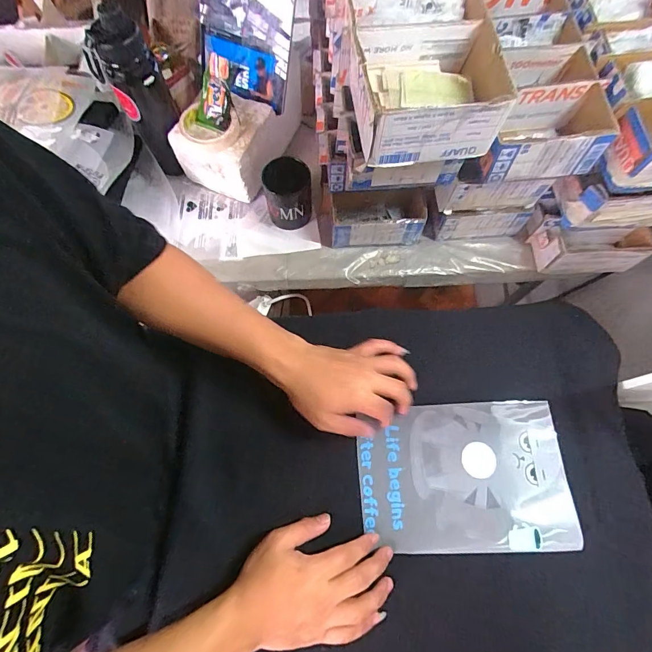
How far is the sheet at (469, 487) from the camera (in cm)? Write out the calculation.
Edge pixels: (358, 480), (567, 480)
Actual size ≈ 24.1 cm
Size in the image = 567 - 358 = 209 px
Focal length ≈ 380 px
Distance = focal length * actual size / size in the image = 380 * 24.1 / 209 = 43.8 cm
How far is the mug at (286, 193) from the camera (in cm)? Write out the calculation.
Edge pixels: (283, 155), (293, 230)
Actual size ≈ 13.2 cm
Size in the image = sqrt((293 - 283)^2 + (230 - 155)^2) = 76 px
Distance = focal length * actual size / size in the image = 380 * 13.2 / 76 = 66.0 cm
